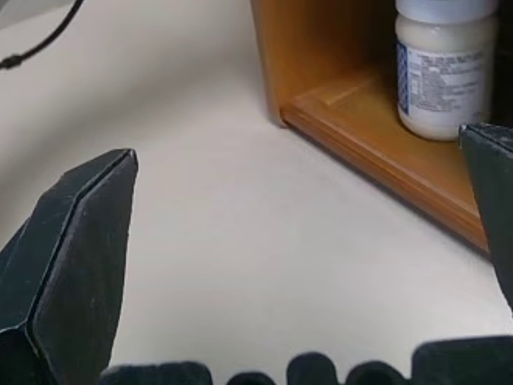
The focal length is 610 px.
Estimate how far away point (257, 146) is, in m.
0.410
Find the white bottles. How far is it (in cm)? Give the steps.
Position in the image: (446, 50)
Edges: (397, 52), (493, 52)
Apparent span = 493 - 397 = 96 px
Actual span ≈ 5.1 cm
Distance from the camera = focal length · actual span / apparent span = 610 · 5.1 / 96 = 32.4 cm
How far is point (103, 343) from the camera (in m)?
0.086
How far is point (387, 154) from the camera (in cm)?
35.0
